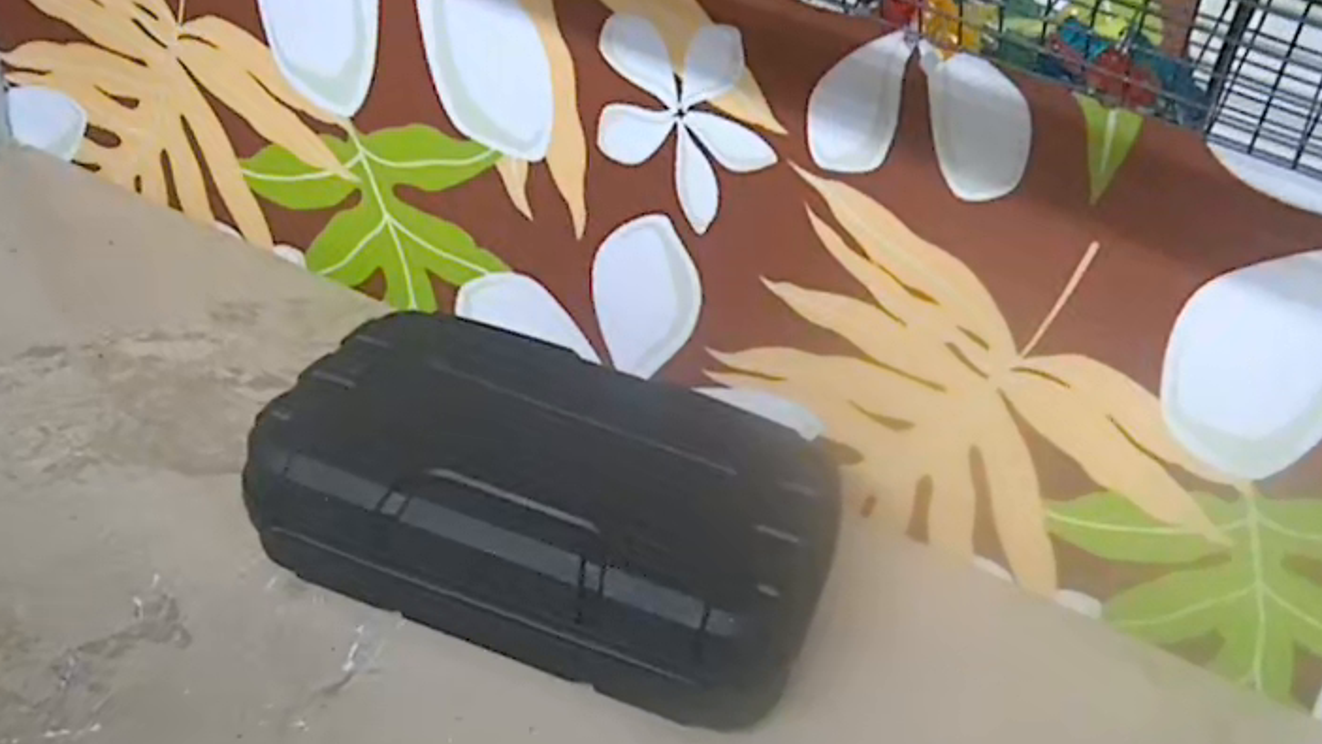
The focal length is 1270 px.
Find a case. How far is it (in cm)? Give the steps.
Location: (515, 494)
Edges: (274, 399), (815, 605)
Apparent span = √((815 - 274)² + (605 - 399)²) = 579 px
Actual span ≈ 24.6 cm
Depth = focal length · actual span / apparent span = 1270 · 24.6 / 579 = 54.0 cm
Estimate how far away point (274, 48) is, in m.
0.694
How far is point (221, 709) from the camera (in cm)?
51.3
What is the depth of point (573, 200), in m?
0.661
